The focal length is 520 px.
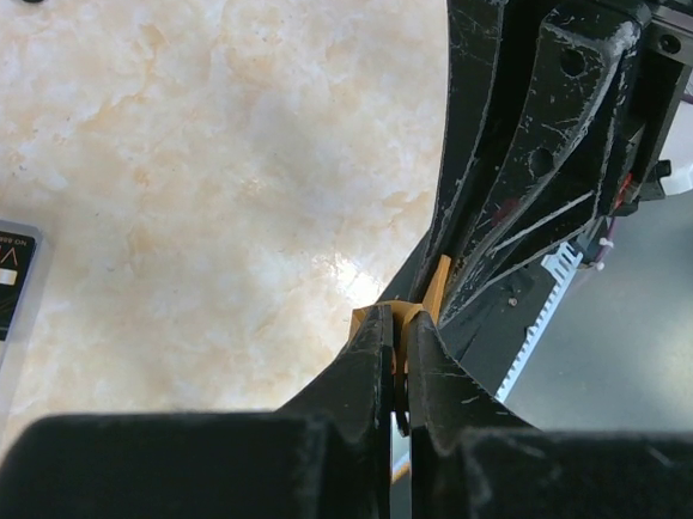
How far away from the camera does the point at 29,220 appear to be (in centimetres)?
37.4

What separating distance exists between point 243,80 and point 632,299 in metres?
0.487

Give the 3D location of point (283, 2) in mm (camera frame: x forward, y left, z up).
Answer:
(460, 55, 226)

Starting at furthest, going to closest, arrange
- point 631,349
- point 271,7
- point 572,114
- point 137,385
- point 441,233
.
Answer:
point 631,349 → point 271,7 → point 137,385 → point 441,233 → point 572,114

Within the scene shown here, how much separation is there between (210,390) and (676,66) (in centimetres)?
36.6

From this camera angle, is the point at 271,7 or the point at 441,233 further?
the point at 271,7

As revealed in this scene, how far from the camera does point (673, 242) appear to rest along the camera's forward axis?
2.026ft

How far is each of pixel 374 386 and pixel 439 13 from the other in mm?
522

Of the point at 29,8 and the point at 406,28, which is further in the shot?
the point at 406,28

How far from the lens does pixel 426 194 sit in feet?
1.624

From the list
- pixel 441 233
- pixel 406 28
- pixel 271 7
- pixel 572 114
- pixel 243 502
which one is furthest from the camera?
pixel 406 28

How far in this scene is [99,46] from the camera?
403 millimetres

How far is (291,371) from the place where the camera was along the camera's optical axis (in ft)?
1.409

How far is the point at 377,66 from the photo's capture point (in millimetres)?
490

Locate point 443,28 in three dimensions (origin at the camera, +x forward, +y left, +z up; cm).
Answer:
(52.3, -10.0, 23.9)

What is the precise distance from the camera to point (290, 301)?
0.435 metres

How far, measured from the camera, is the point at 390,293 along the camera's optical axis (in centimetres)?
47.1

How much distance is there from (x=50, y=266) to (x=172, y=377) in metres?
0.114

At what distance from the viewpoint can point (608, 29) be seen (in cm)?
12.4

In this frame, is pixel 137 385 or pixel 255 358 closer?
pixel 137 385

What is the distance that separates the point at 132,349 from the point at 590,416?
1.493ft

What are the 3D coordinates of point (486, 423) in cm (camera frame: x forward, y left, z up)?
(7.3, -2.0, -2.4)

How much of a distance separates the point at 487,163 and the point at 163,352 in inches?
12.03
